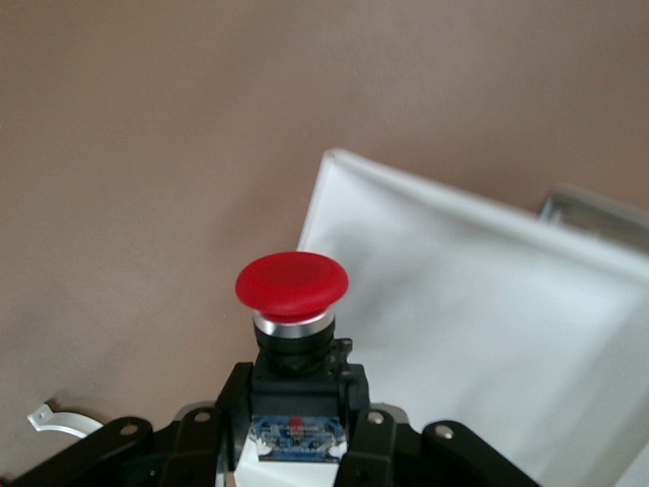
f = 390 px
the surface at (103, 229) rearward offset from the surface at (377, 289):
0.17 m.
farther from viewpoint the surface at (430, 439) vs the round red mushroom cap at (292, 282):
The round red mushroom cap at (292, 282).
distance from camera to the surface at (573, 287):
0.23 m.
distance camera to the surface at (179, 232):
0.41 m.
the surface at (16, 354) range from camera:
0.50 m.
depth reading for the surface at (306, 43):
0.34 m.
